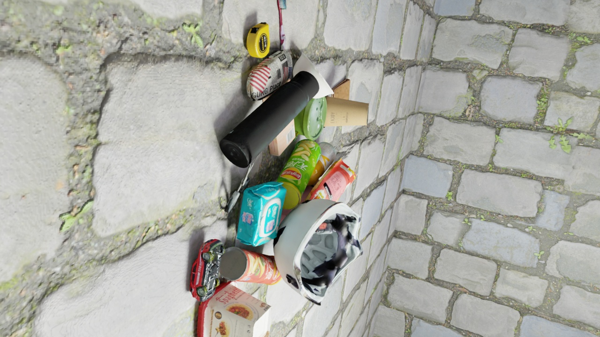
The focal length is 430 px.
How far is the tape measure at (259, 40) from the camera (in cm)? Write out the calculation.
Opposite edges: (259, 23), (259, 58)
True size parallel to the image plane ~ 6.6 cm
Size in pixels = 58 - 23 = 35 px
Distance from the camera = focal length * true size / size in pixels = 430 * 6.6 / 35 = 81.1 cm
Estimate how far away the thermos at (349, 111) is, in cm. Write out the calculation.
Opposite edges: (326, 111), (368, 111)
True size parallel to the image plane ~ 11.5 cm
Size in pixels = 368 - 326 = 42 px
Distance from the camera = focal length * true size / size in pixels = 430 * 11.5 / 42 = 117.7 cm
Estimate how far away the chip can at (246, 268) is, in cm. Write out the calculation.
Opposite edges: (219, 269), (281, 276)
True size parallel to the image plane ~ 14.0 cm
Size in pixels = sqrt((281 - 219)**2 + (276 - 269)**2) = 62 px
Distance from the camera = focal length * true size / size in pixels = 430 * 14.0 / 62 = 97.1 cm
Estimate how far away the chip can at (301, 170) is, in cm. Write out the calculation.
Opposite edges: (313, 140), (283, 209)
True size parallel to the image plane ~ 17.8 cm
Size in pixels = sqrt((313 - 283)**2 + (209 - 140)**2) = 75 px
Distance from the camera = focal length * true size / size in pixels = 430 * 17.8 / 75 = 102.1 cm
